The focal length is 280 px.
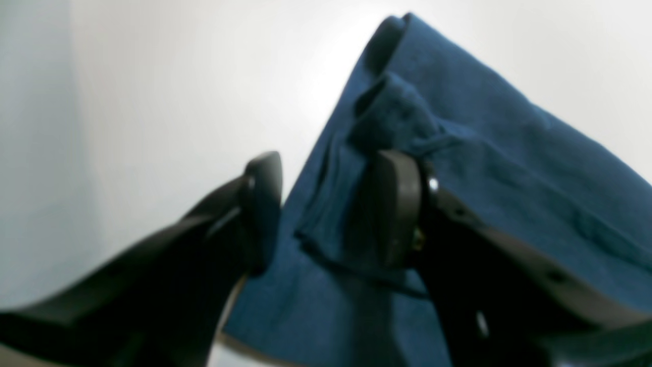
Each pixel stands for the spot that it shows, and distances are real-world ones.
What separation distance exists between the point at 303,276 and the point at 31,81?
0.464 feet

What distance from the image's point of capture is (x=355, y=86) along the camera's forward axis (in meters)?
0.130

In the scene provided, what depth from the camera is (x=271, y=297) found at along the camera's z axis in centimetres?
10.6

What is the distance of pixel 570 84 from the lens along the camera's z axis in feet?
0.500

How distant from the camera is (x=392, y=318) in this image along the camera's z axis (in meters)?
0.112

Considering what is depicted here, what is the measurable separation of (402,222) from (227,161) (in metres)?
0.079

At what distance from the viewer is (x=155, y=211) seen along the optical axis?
0.379 ft

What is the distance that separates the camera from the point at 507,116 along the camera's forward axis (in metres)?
0.135

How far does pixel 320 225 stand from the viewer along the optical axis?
4.45 inches

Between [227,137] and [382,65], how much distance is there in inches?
3.14

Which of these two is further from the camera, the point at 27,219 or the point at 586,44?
the point at 586,44

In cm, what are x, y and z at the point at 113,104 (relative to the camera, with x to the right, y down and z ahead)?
(-9.4, -3.5, 11.8)

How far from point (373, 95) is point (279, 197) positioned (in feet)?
0.204

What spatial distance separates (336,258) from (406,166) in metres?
0.046

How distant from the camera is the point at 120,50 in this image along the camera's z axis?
121mm

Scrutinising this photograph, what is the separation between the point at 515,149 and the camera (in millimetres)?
136

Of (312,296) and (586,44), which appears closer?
(312,296)

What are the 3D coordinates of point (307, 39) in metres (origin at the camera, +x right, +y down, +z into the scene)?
(-0.012, -0.071, 0.134)

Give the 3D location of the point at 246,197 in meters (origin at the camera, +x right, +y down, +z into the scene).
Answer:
(-0.027, 0.003, 0.087)

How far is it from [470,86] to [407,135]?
0.044 metres
